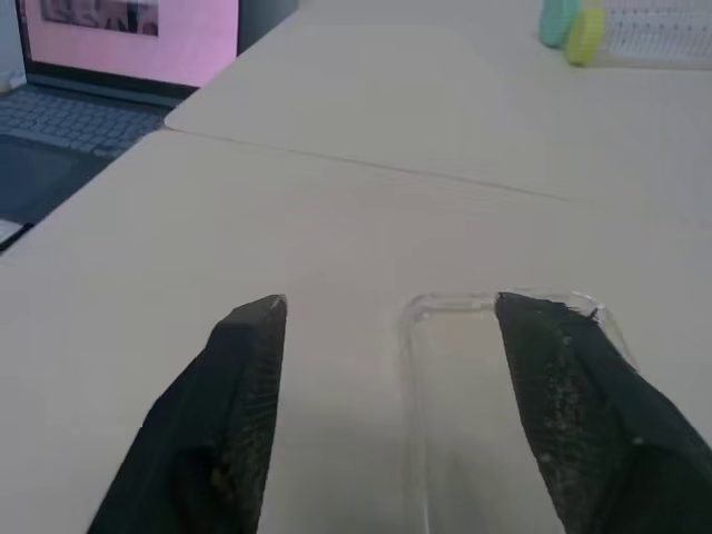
The picture puts the spot at pixel column 645, row 23 at a depth of 15 inches.
The spot at pixel column 300, row 169 is at a depth of 10 inches.
Of the spot at pixel column 228, row 424 and the spot at pixel column 424, row 494, the camera is farther from the spot at pixel column 424, row 494.
Depth-wise, of the spot at pixel column 367, row 188 and the spot at pixel column 580, row 32, the nearer is the spot at pixel column 367, row 188.
The spot at pixel column 216, row 144 lies at roughly 10 inches from the camera.
